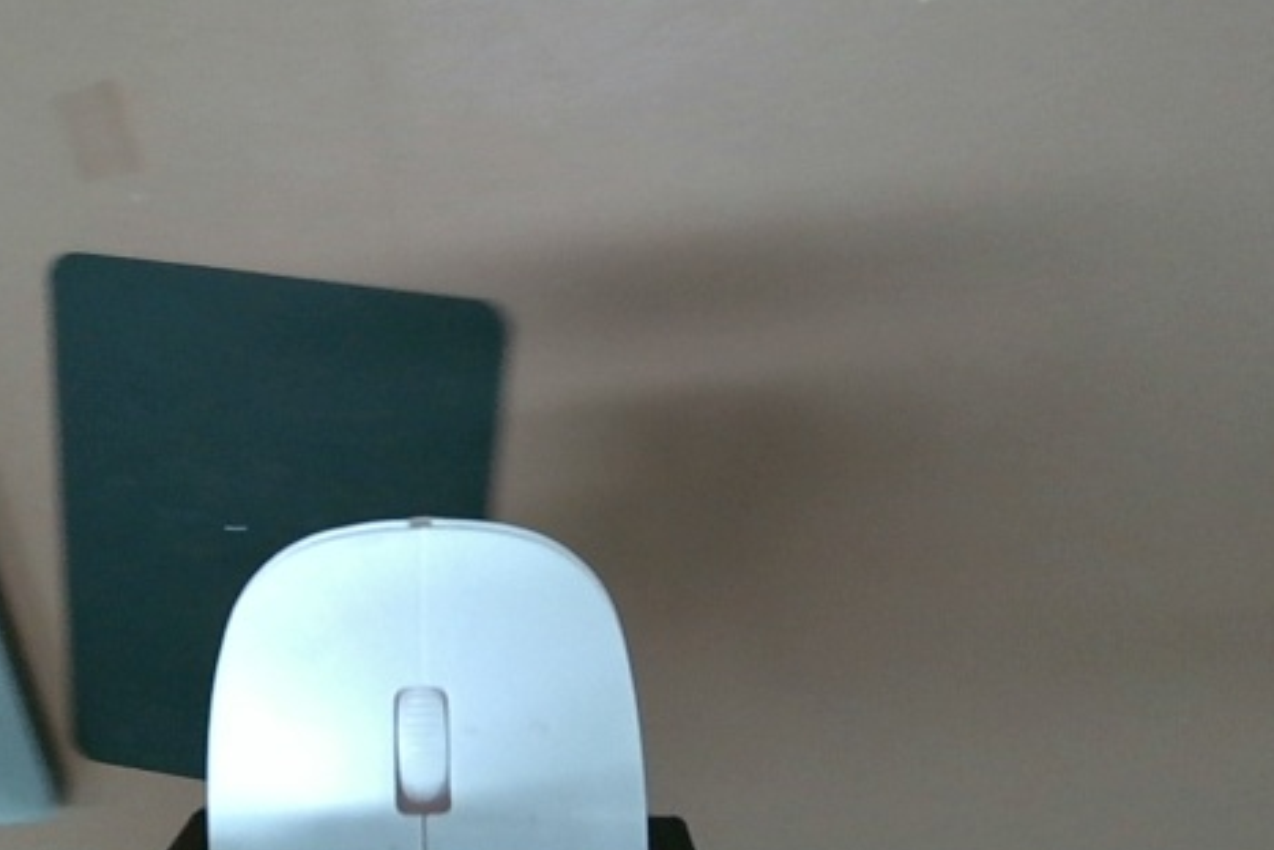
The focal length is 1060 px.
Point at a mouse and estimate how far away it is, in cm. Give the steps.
Position in the image: (425, 793)
Opposite edges: (208, 818), (643, 812)
Span in the image = sqrt((643 - 208)^2 + (818 - 812)^2) = 435 px
Physical span: about 5.7 cm
Depth = focal length * physical span / span in the image = 1060 * 5.7 / 435 = 13.9 cm
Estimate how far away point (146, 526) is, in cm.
39.4
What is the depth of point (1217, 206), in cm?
31.5
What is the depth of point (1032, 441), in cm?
34.4
